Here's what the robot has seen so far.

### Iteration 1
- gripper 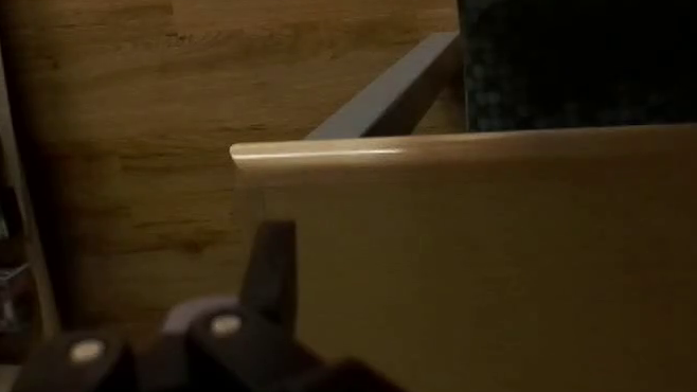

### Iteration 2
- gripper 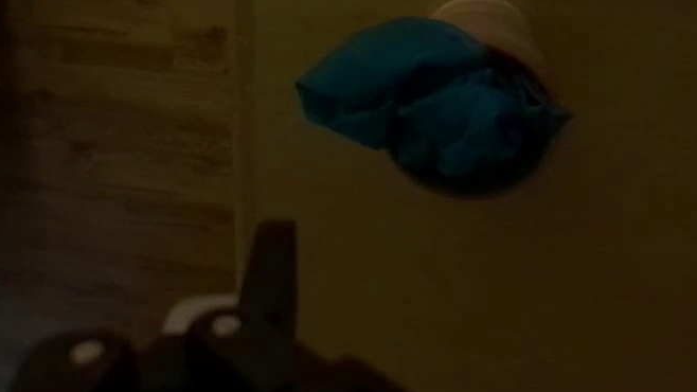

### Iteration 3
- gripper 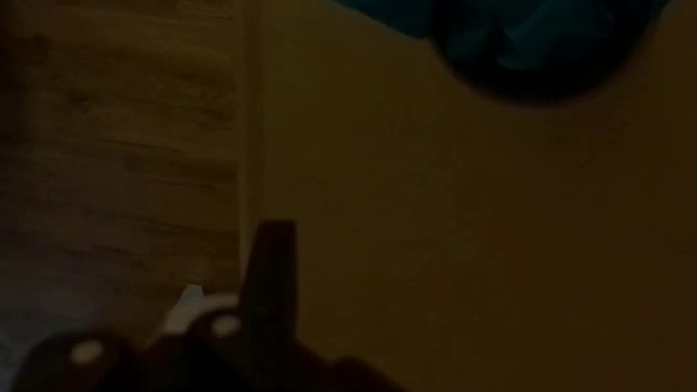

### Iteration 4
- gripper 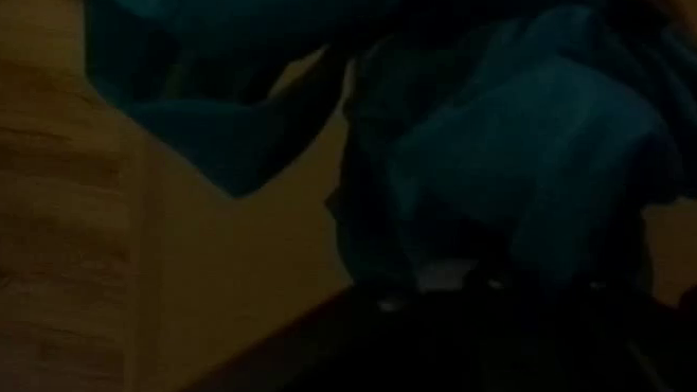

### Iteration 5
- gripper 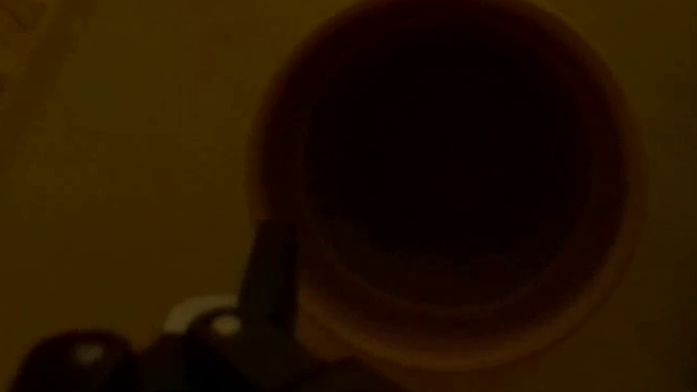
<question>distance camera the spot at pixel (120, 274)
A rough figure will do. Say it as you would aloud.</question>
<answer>Thirty-six centimetres.</answer>
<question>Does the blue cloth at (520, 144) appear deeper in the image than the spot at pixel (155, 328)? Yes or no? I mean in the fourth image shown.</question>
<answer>No.</answer>
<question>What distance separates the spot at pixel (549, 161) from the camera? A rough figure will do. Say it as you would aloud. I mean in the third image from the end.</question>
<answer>Fifty-three centimetres.</answer>
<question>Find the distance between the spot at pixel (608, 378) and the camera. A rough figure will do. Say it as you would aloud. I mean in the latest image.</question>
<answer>Thirty-three centimetres.</answer>
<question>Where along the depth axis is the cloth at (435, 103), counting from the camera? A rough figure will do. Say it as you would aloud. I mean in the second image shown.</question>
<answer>Forty-one centimetres.</answer>
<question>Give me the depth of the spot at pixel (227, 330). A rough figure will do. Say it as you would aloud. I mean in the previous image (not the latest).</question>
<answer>Forty-three centimetres.</answer>
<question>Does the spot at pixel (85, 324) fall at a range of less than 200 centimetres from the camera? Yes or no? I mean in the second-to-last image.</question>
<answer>Yes.</answer>
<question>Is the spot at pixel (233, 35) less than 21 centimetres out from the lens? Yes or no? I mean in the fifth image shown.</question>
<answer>No.</answer>
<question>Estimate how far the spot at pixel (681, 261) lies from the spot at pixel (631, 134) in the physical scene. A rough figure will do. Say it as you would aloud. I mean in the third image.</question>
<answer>Eleven centimetres.</answer>
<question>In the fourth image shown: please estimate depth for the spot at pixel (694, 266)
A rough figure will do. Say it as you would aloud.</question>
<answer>Thirty-seven centimetres.</answer>
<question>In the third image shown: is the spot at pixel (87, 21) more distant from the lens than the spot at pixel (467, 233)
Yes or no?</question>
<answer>Yes.</answer>
